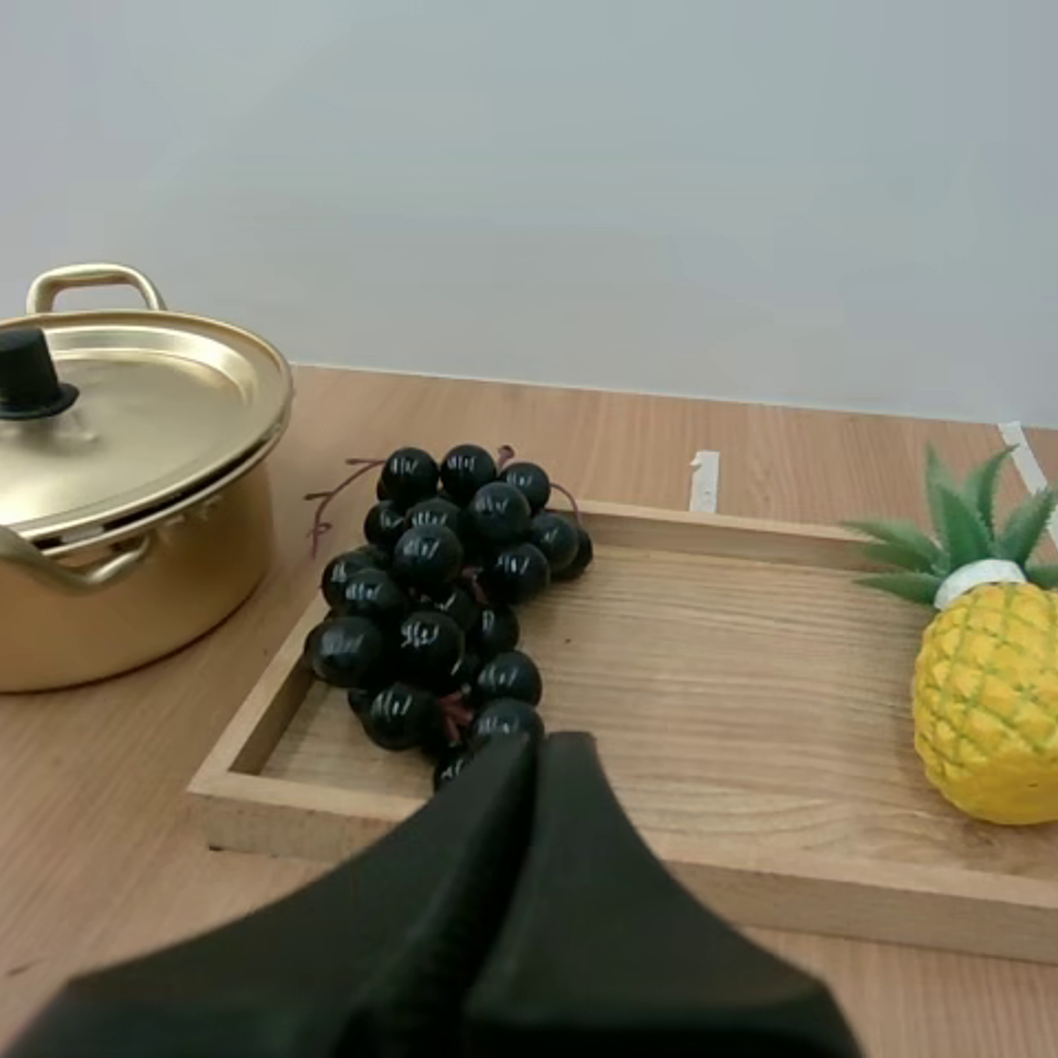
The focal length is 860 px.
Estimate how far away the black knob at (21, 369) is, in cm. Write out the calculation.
Real size ~ 2.9 cm
Opposite edges: (9, 332), (37, 417)
Apparent size = sqrt((37 - 9)**2 + (417 - 332)**2) = 89 px
Distance = focal length * real size / apparent size = 860 * 2.9 / 89 = 28.0 cm
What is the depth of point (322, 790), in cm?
23.3
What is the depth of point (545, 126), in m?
0.41
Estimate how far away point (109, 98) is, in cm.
42.4
